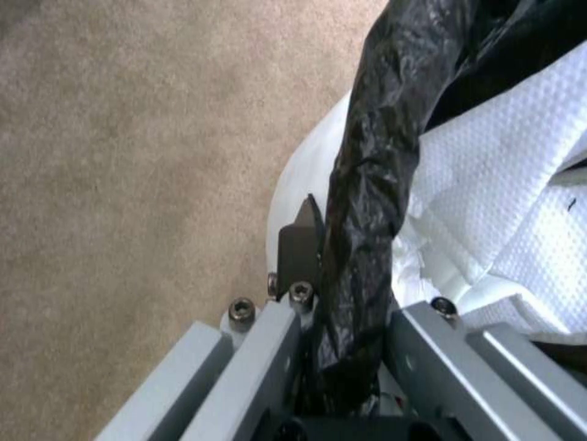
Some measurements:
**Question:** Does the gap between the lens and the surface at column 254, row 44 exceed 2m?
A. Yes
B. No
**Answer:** B

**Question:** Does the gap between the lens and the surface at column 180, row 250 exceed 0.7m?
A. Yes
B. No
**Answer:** B

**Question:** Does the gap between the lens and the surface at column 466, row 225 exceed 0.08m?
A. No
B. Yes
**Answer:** B

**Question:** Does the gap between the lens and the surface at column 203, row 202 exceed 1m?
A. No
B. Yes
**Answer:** A

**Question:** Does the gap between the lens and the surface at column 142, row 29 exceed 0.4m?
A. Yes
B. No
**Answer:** A

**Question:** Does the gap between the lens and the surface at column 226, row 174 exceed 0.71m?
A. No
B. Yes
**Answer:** A

